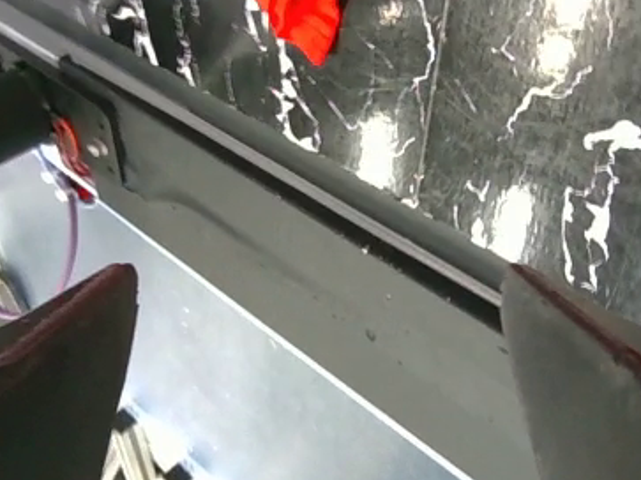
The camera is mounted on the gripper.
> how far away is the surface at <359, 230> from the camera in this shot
364 millimetres
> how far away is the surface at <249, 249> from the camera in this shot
441 millimetres
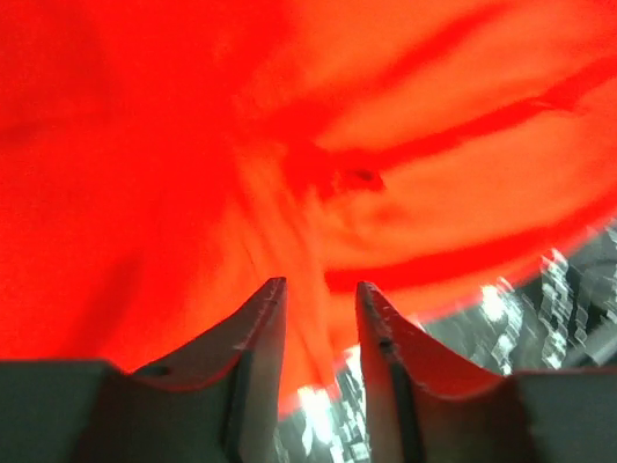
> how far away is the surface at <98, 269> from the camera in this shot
174 millimetres
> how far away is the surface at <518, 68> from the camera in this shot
240 millimetres
